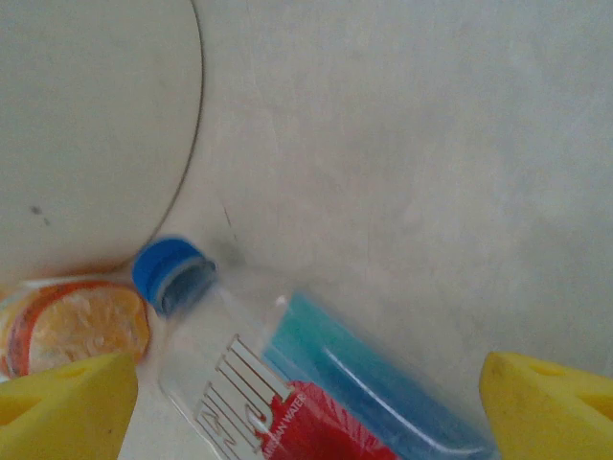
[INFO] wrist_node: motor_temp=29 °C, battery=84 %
Query: In the end effector's frame, what is the left/right and up/down move toward the blue-capped bottle at (287, 383) in cm? Answer in a sentence.
Result: To face the blue-capped bottle at (287, 383) head-on, the hand should translate 0.5 cm to the left and 0.5 cm down.
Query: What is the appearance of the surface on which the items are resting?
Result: The items rest on a plain, pale grey surface with a few faint marks.
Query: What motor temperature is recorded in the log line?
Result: 29 °C
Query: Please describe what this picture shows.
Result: The picture shows a clear bottle with a blue cap and a red and blue label lying on a pale surface, beside an orange item in a clear wrapper and a large pale rounded object, with two yellow gripper fingertips at the lower edges.
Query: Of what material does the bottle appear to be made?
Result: The bottle appears to be made of clear plastic.
